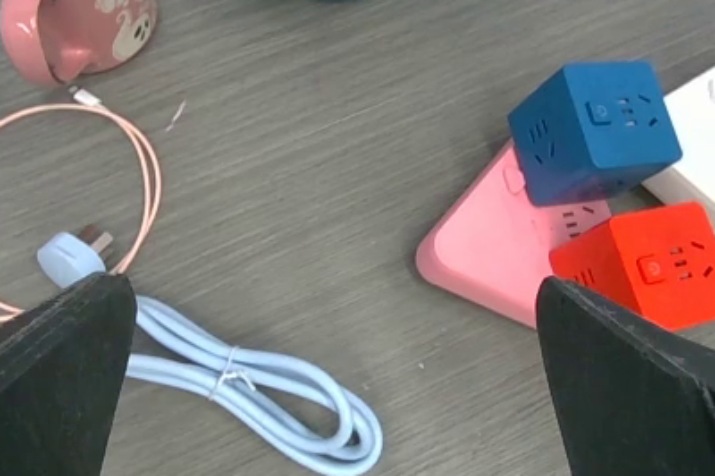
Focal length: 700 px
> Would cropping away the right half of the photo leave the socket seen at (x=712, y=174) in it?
No.
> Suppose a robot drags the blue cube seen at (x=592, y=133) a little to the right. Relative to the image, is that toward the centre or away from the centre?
Away from the centre.
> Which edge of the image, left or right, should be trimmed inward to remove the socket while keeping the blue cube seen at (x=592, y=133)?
Right.
